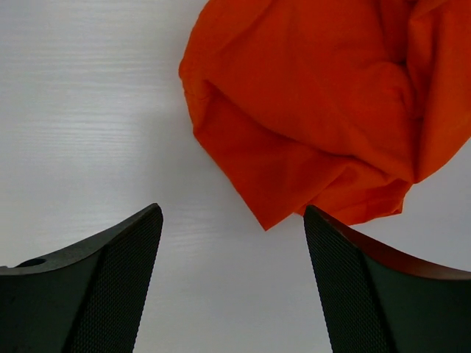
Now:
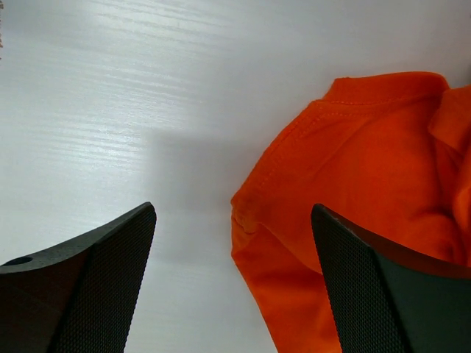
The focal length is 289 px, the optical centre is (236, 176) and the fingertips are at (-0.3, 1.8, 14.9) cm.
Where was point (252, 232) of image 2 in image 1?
[203, 97]
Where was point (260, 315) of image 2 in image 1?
[233, 188]
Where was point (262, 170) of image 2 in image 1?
[198, 31]
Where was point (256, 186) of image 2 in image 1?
[196, 48]
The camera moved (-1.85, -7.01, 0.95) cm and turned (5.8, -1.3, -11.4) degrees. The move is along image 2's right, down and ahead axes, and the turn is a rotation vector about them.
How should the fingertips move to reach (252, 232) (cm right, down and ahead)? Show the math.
In image 1: (203, 97)
Lens distortion: small
Corrected for the turn = (203, 97) rotated by (-5.8, 1.3, 11.4) degrees = (223, 123)
Parallax in y = 123 − 232 = -109 px
Pixels from centre = 123 − 176 = -53 px
Depth = (focal length × move down − pixels from centre × move ahead) / parallax = (289 × (-7.01) − (-53) × 0.95) / (-109) = (-2025.89 − (-50.35)) / (-109) = -1975.54 / (-109) = 18.1 cm
Right of the camera = (x − centre x) × depth / focal length = (252 − 236) × 18.1 / 289 = 1.0 cm
Down from the camera = (y − centre y) × depth / focal length = (232 − 176) × 18.1 / 289 = 3.5 cm
Offset = (right, down, depth) − fingertips = (1.0, 3.5, 18.1) − (-0.3, 1.8, 14.9) = (1.3, 1.7, 3.2) cm
Between the fingers? no
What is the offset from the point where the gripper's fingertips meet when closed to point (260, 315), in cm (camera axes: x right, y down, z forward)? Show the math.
In image 1: (233, 188)
Lens distortion: small
Corrected for the turn = (233, 188) rotated by (-5.8, 1.3, 11.4) degrees = (234, 217)
Parallax in y = 217 − 315 = -98 px
Pixels from centre = 217 − 176 = 41 px
Depth = (focal length × move down − pixels from centre × move ahead) / parallax = (289 × (-7.01) − 41 × 0.95) / (-98) = (-2025.89 − 38.95) / (-98) = -2064.84 / (-98) = 21.1 cm
Right of the camera = (x − centre x) × depth / focal length = (260 − 236) × 21.1 / 289 = 1.8 cm
Down from the camera = (y − centre y) × depth / focal length = (315 − 176) × 21.1 / 289 = 10.1 cm
Offset = (right, down, depth) − fingertips = (1.8, 10.1, 21.1) − (-0.3, 1.8, 14.9) = (2.1, 8.3, 6.2) cm
Between the fingers? no
